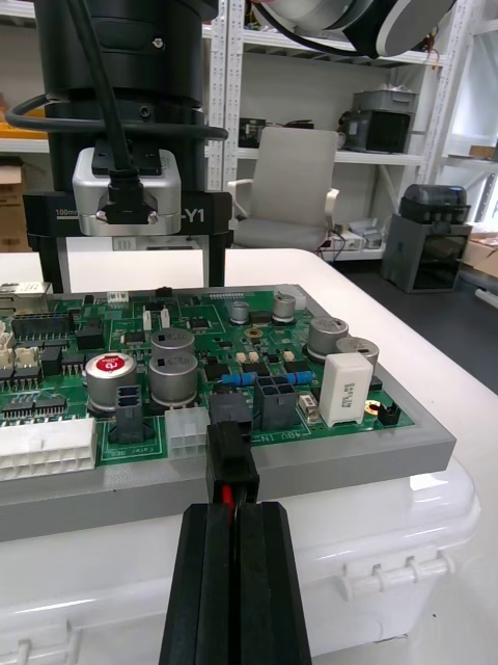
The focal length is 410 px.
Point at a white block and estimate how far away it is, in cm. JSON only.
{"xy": [344, 389], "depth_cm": 14.0}
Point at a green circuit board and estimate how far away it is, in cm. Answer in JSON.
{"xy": [222, 340], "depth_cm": 20.7}
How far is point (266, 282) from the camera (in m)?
0.705
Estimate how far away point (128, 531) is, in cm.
13.0
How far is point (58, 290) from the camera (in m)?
0.264
